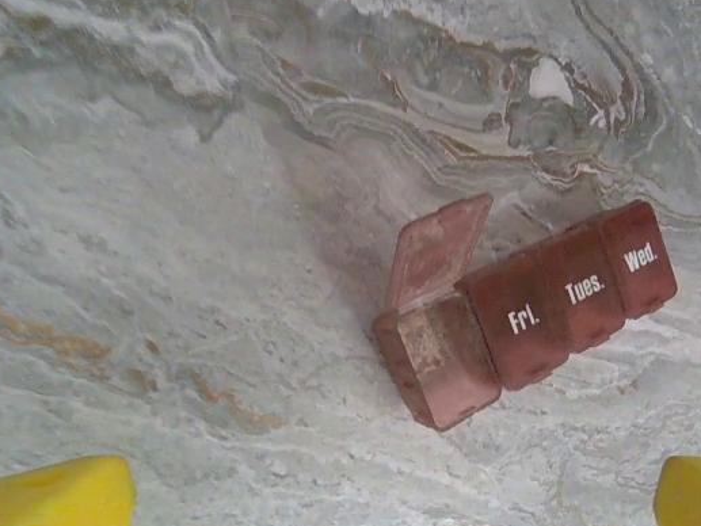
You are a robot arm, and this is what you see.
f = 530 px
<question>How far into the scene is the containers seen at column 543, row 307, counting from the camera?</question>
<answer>about 17.1 cm</answer>
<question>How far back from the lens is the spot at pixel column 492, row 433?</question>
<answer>about 18.7 cm</answer>
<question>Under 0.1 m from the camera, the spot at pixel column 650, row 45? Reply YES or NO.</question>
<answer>NO</answer>
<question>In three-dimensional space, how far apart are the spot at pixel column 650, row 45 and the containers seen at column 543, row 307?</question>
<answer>about 14.3 cm</answer>
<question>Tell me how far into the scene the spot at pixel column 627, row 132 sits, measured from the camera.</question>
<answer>about 22.0 cm</answer>
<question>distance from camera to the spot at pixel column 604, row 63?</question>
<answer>about 21.9 cm</answer>
